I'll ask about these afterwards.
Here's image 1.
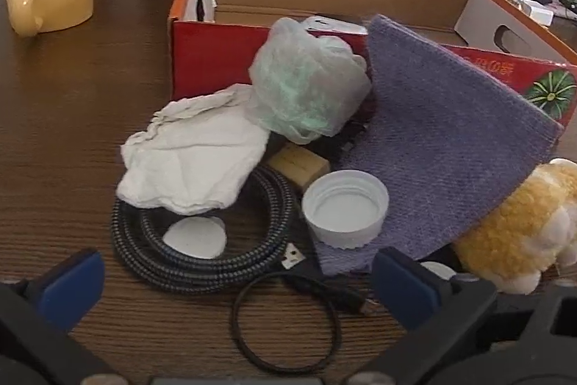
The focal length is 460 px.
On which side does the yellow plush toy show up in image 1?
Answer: right
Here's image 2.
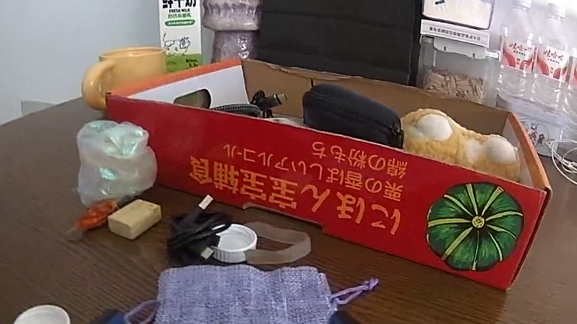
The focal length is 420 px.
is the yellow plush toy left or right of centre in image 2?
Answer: right
